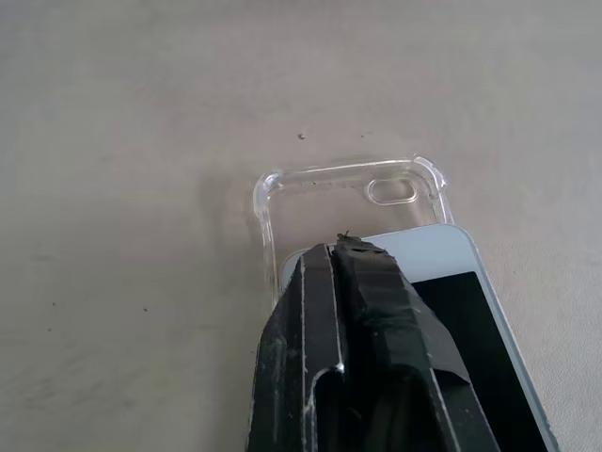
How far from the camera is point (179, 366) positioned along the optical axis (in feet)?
0.301

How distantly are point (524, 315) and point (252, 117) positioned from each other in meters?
0.100

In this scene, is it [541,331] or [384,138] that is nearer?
[541,331]

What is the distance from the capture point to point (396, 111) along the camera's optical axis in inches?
4.95

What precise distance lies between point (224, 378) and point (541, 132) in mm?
125

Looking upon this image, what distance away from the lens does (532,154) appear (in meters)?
0.119

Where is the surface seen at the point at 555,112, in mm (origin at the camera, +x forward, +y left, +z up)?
(126, -89, 39)

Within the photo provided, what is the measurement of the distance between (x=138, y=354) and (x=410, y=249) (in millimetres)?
75

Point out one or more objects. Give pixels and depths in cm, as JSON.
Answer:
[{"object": "phone", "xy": [451, 273], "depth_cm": 9.6}]

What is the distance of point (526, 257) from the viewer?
0.348ft

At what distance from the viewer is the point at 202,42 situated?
0.444 ft

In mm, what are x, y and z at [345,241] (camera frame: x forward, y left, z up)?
(98, -13, -4)

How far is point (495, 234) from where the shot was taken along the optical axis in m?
0.109

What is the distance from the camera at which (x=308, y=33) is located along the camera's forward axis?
5.47 inches

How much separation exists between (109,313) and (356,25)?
0.130 m

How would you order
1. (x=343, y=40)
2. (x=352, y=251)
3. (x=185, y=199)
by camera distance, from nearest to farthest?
(x=352, y=251)
(x=185, y=199)
(x=343, y=40)

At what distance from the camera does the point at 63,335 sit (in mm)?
94

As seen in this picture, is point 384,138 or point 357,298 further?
point 384,138
